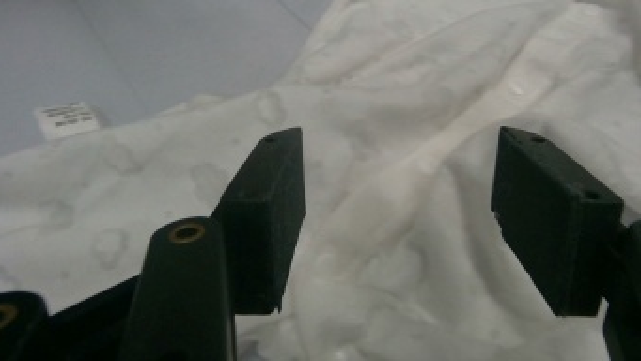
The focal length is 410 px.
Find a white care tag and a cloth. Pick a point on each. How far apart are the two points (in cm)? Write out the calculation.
White care tag: pixel (66, 117), depth ≈ 19.8 cm
Cloth: pixel (453, 70), depth ≈ 18.9 cm
Difference in the image plane ≈ 18.8 cm
Depth difference = 19.8 − 18.9 = 0.9 cm
Straight-line distance = √(difference in the image plane² + depth difference²) = √(18.8² + 0.9²) = 18.8 cm
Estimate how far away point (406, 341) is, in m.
0.144
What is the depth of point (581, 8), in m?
0.216
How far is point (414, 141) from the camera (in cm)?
17.8
